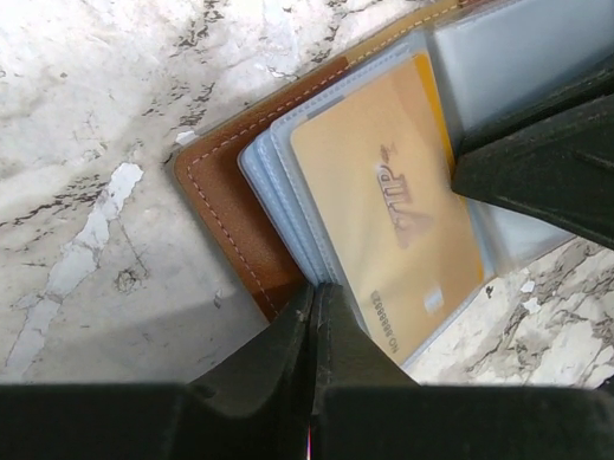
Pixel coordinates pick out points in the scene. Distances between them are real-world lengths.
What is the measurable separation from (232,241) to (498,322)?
0.419 feet

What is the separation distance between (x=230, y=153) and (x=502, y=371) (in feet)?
0.52

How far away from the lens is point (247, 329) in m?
0.15

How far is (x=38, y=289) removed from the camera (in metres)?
0.12

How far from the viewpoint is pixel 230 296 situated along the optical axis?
0.15 metres

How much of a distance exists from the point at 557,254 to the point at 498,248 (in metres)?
0.06

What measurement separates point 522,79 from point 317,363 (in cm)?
12.1

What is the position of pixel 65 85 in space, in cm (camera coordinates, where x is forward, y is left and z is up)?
(11.6, 5.3, 3.2)

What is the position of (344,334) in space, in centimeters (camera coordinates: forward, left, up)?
(10.1, -0.8, -2.1)

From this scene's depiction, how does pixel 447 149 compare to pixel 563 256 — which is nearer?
pixel 447 149

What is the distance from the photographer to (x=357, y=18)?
14.8 cm

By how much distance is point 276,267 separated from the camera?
5.82 inches

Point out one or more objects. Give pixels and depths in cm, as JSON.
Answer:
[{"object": "gold credit card", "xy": [392, 201], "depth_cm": 15.1}]

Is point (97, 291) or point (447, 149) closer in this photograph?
point (97, 291)

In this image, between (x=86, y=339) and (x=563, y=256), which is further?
(x=563, y=256)

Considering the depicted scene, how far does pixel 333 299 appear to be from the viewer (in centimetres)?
12.7

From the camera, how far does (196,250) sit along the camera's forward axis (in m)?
0.14

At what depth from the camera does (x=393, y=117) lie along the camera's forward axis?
0.481 ft
